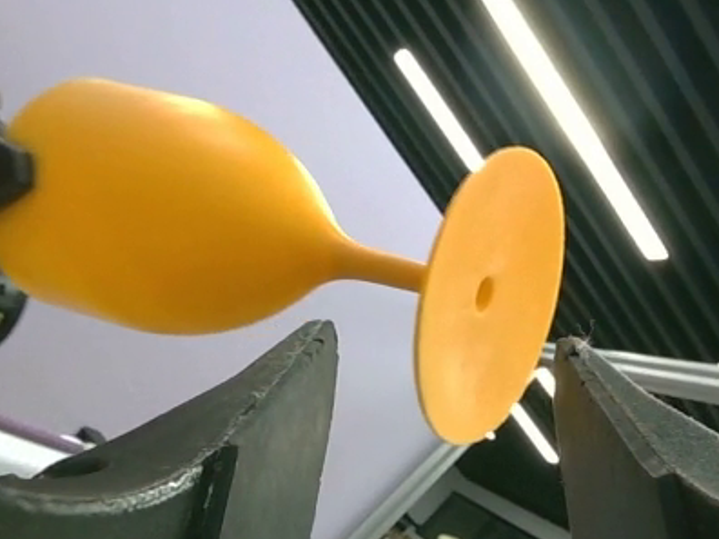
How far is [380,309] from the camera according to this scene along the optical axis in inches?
37.78

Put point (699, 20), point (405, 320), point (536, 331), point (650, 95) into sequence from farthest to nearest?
point (650, 95), point (699, 20), point (405, 320), point (536, 331)

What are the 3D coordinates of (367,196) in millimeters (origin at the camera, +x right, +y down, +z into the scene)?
(13, -98, 959)

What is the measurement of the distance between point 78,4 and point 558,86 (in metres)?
1.82

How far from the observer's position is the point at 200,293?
8.38 inches

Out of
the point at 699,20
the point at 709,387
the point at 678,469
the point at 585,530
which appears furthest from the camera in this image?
the point at 699,20

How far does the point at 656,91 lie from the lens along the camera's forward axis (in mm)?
2076

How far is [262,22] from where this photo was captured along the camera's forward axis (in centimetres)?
90.7

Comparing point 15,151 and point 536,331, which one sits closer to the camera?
point 536,331

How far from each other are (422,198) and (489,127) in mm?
2075

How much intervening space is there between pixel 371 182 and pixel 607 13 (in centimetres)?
142.6

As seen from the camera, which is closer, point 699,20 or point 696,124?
point 699,20

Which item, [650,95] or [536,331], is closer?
[536,331]

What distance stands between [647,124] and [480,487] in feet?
13.80

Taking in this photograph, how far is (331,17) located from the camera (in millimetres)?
3383

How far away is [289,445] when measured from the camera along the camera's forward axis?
0.11 meters

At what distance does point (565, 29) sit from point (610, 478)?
2.33 metres

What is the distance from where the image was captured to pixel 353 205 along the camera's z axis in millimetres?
952

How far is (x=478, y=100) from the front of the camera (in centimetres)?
286.5

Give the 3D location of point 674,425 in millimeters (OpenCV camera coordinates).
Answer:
(42, 21, 90)

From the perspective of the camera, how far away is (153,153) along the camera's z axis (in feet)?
0.69

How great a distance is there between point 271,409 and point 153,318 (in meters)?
0.13

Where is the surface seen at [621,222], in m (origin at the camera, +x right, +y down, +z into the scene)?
(0.996, -0.179, 2.599)
